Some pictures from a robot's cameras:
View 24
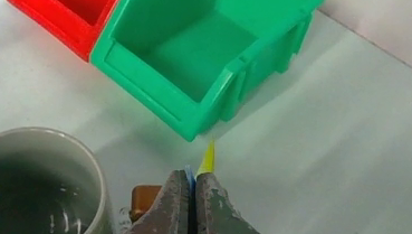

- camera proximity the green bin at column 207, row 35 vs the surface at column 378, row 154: surface at column 378, row 154
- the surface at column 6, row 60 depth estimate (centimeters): 43.8
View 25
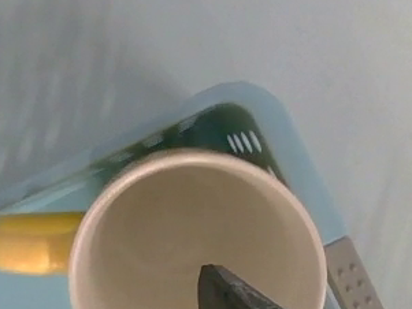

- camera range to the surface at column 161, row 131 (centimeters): 20.2
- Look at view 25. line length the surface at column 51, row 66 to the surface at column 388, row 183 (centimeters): 16.7
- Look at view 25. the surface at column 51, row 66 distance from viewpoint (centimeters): 27.9
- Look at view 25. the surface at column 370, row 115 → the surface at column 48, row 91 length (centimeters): 15.0
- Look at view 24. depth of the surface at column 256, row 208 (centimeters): 37.5
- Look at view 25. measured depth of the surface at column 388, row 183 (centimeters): 29.5
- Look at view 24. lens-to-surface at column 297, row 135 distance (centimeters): 42.8
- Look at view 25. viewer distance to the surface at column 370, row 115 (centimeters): 29.3
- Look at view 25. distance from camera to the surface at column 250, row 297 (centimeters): 11.6
